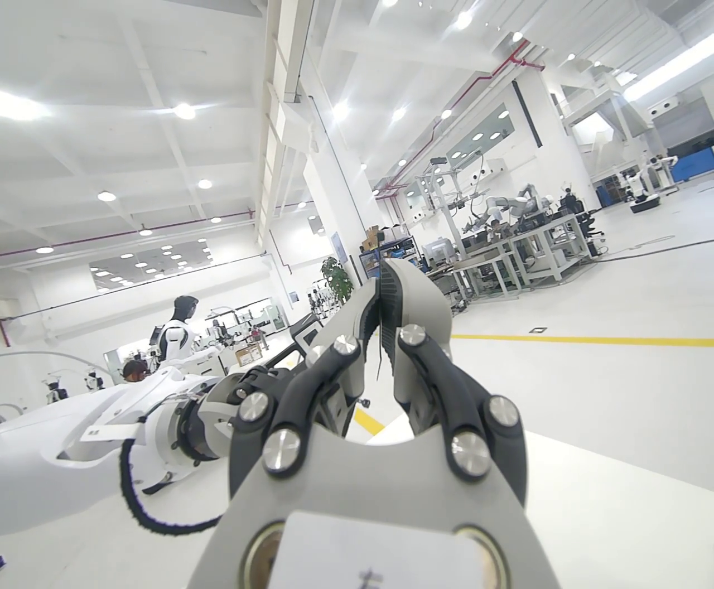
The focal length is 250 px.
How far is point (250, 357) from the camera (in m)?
2.669
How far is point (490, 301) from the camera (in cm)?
377.2
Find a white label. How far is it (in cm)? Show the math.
Pixel: (323, 551)
Edge pixels: (278, 550), (477, 550)
Span in pixels = 477 − 278 = 199 px
Actual span ≈ 3.5 cm
Distance = focal length × actual span / span in pixels = 250 × 3.5 / 199 = 4.4 cm
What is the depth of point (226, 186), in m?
5.281
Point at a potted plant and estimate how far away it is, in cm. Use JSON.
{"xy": [341, 285], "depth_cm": 462.1}
